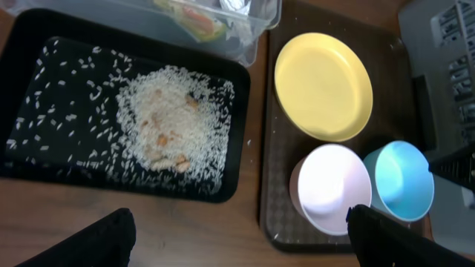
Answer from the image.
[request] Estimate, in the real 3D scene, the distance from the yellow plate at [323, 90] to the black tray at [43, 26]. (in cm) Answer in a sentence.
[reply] My estimate is 39.5 cm.
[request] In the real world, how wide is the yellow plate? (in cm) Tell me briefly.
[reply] Just about 18.6 cm.
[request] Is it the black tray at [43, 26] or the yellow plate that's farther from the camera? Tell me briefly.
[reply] Probably the yellow plate.
